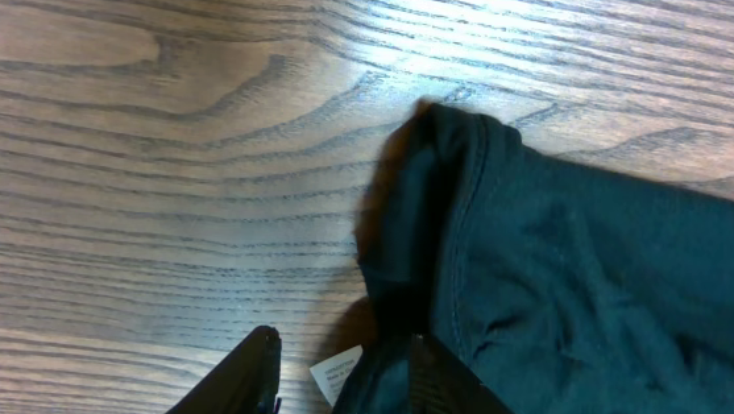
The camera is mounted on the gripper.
The point at (168, 79) is at a depth of 133 mm.
The estimated depth of the dark cloth at (558, 290) from the camera is 170 mm.
Relative to the camera, the point at (732, 368) sits at a depth of 193 mm.
Checking the point at (453, 310) against the point at (554, 376), the one with less depth is the point at (453, 310).
From the lens, the point at (417, 332) is about 166 mm away.
From the viewpoint of this photo, the point at (40, 389) is 178 mm away.
The z-distance from the camera to the point at (87, 404) is 183 mm.
